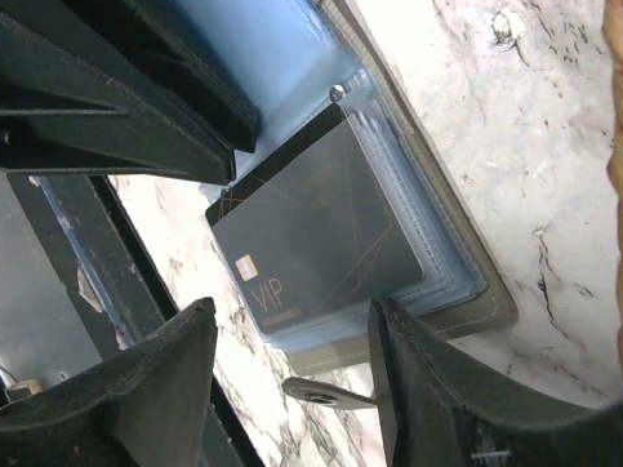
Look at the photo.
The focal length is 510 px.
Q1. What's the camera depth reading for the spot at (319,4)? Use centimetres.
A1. Somewhere near 14.1 cm.

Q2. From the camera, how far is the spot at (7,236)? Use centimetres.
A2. Its depth is about 45.2 cm.

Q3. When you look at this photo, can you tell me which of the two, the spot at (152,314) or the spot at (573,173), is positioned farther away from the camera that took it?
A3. I'd go with the spot at (152,314).

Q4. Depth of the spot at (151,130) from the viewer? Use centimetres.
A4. 15.2 cm.

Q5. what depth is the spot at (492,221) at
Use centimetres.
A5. Roughly 13.3 cm from the viewpoint.

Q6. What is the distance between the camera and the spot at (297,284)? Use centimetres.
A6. It's roughly 17.4 cm from the lens.

